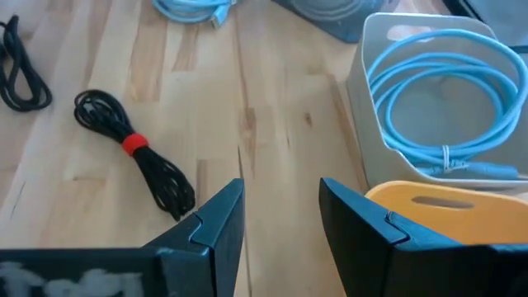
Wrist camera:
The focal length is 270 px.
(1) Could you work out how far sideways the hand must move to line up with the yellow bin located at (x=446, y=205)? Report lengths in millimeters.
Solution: 138 mm to the right
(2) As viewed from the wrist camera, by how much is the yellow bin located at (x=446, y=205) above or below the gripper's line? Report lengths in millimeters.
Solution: 63 mm down
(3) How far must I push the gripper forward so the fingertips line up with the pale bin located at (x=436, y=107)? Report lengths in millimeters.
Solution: 226 mm
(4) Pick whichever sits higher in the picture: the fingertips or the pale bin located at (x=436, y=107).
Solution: The pale bin located at (x=436, y=107)
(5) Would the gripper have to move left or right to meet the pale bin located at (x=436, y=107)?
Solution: Right
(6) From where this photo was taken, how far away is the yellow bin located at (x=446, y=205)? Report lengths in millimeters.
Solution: 213 mm
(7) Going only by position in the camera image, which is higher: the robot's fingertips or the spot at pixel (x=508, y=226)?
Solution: The robot's fingertips
